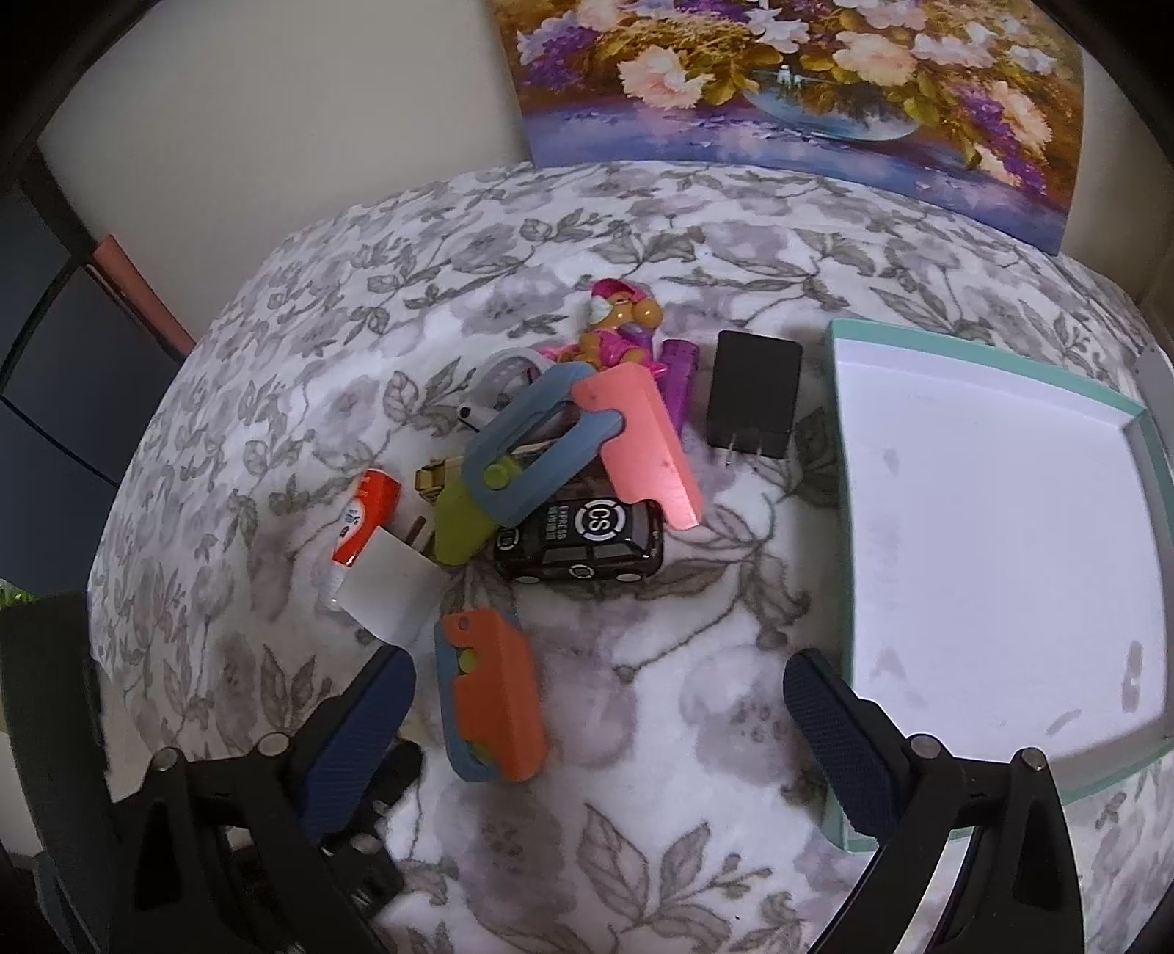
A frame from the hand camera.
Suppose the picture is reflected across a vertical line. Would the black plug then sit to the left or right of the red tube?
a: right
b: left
b
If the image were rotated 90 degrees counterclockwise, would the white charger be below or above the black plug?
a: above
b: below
b
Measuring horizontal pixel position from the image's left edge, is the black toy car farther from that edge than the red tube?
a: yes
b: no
a
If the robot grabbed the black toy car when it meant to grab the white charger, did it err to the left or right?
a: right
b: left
a
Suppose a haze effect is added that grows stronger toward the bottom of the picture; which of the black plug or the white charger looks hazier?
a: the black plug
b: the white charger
b
